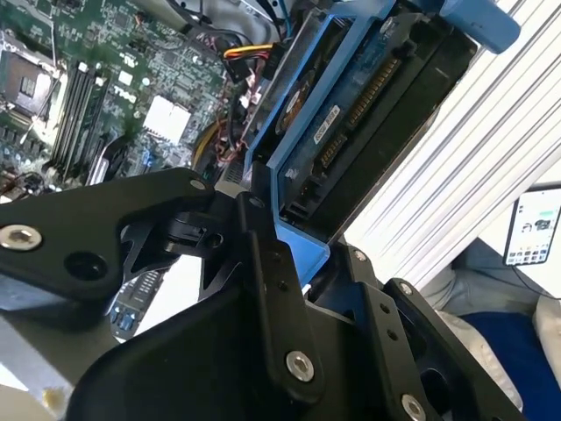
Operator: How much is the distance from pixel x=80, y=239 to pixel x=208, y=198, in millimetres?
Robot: 41 millimetres.
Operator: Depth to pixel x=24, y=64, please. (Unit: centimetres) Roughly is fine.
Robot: 39 centimetres.
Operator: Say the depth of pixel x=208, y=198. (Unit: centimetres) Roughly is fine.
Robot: 11 centimetres.
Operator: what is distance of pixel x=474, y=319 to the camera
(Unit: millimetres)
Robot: 845 millimetres.
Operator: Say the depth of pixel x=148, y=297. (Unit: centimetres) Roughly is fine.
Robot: 44 centimetres.
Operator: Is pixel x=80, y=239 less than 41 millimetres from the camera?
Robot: No.
